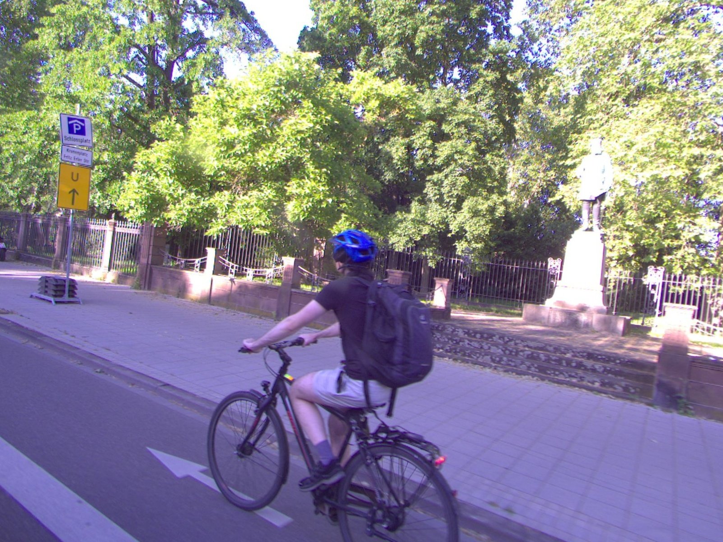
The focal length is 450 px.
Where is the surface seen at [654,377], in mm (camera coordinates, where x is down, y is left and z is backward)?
(1646, -4722, -6833)

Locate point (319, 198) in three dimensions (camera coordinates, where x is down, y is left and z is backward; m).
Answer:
(-1.56, 0.92, -10.18)

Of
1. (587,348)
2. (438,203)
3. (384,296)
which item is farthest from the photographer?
(438,203)

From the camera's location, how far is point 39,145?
16.9 m

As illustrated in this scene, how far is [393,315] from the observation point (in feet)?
6.91

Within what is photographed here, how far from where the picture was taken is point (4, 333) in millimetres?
7278

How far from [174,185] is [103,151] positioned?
9007 mm

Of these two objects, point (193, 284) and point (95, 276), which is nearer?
point (193, 284)

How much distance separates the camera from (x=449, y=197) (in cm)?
2324

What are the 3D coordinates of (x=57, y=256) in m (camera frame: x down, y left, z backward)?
(-0.53, 11.59, -17.96)

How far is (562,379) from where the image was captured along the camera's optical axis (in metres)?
7.25

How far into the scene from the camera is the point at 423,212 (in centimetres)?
2446

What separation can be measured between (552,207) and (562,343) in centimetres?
6704

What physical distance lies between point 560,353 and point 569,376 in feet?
2.80

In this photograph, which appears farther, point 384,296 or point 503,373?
point 503,373

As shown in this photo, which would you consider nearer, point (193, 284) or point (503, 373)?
point (503, 373)

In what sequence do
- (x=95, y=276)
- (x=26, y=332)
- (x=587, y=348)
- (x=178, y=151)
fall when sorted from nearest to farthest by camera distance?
1. (x=26, y=332)
2. (x=587, y=348)
3. (x=178, y=151)
4. (x=95, y=276)

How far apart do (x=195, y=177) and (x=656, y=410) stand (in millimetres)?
11374

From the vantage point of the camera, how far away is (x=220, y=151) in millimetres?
10866

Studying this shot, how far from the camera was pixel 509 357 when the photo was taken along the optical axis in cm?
815

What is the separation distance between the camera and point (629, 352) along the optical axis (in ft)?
27.5

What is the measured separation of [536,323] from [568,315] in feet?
3.01

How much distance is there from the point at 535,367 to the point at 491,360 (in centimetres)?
82
